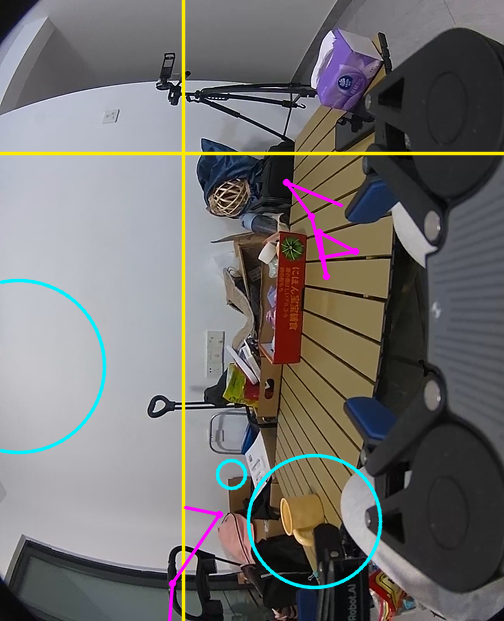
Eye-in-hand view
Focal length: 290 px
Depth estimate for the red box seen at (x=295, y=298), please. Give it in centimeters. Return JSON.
{"answer_cm": 69.5}
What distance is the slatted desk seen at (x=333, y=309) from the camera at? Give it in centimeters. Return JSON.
{"answer_cm": 53.6}
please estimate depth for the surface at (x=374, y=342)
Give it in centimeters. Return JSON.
{"answer_cm": 39.0}
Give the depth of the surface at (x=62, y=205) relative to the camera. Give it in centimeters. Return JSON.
{"answer_cm": 113.2}
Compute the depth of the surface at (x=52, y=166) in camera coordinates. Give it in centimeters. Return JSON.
{"answer_cm": 106.9}
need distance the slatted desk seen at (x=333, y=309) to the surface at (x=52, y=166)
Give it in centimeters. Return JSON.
{"answer_cm": 166.1}
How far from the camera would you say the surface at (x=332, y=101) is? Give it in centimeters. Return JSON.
{"answer_cm": 40.3}
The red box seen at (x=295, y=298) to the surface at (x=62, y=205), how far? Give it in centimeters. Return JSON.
{"answer_cm": 137.5}
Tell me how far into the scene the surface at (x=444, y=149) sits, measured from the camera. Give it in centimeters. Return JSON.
{"answer_cm": 4.6}
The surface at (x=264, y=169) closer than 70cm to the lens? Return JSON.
{"answer": false}
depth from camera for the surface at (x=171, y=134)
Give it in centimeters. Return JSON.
{"answer_cm": 120.6}
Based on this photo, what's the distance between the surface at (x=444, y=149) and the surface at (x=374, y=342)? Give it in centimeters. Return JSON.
{"answer_cm": 36.6}
